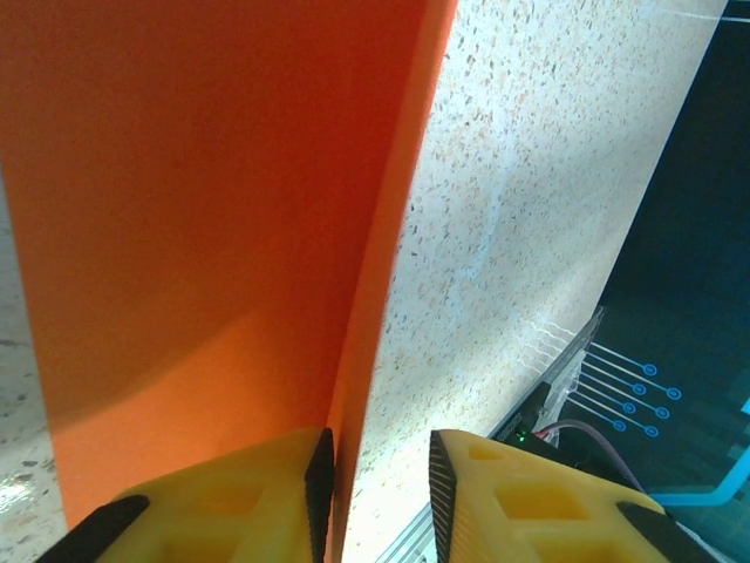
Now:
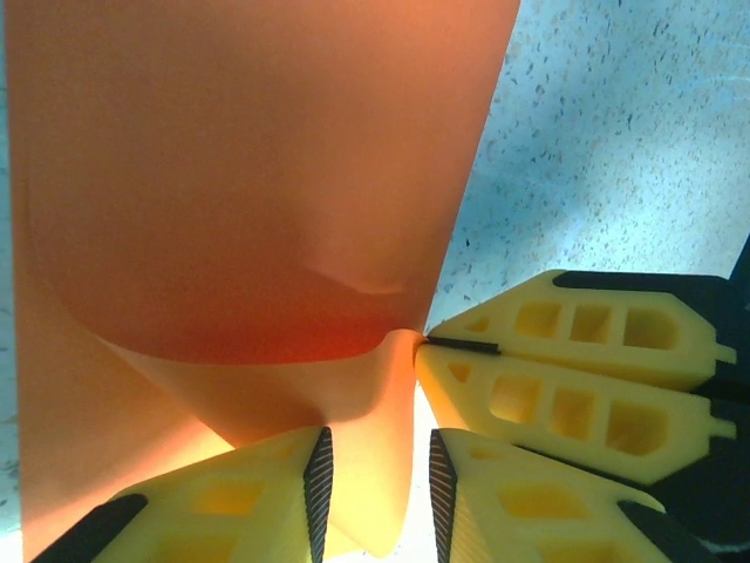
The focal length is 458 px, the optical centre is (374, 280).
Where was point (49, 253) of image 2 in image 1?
[55, 291]
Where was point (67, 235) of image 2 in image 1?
[68, 273]
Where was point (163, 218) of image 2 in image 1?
[148, 242]
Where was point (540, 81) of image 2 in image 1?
[471, 51]
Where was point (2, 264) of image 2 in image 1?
[17, 307]
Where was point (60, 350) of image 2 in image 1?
[75, 366]
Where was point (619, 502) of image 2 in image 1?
on the gripper
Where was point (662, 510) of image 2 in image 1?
on the gripper
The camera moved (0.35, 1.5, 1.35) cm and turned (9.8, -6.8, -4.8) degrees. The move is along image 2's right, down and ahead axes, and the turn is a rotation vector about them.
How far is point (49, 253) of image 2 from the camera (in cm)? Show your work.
Same point in image 1: (55, 291)
Lens distortion: small
With the camera's turn undone = (55, 291) rotated by (-9.8, 6.8, 4.8) degrees = (123, 344)
Disparity in y = 344 − 253 = 91 px
Pixels from centre = 344 − 280 = 64 px
Depth = (focal length × move down − pixels from centre × move ahead) / disparity = (458 × 1.5 − 64 × 1.35) / 91 = (687 − 86.4) / 91 = 600.6 / 91 = 6.6 cm
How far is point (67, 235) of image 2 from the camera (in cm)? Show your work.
Same point in image 1: (68, 273)
Lens distortion: small
With the camera's turn undone = (68, 273) rotated by (-9.8, 6.8, 4.8) degrees = (138, 328)
Disparity in y = 328 − 235 = 93 px
Pixels from centre = 328 − 280 = 48 px
Depth = (focal length × move down − pixels from centre × move ahead) / disparity = (458 × 1.5 − 48 × 1.35) / 93 = (687 − 64.8) / 93 = 622.2 / 93 = 6.7 cm
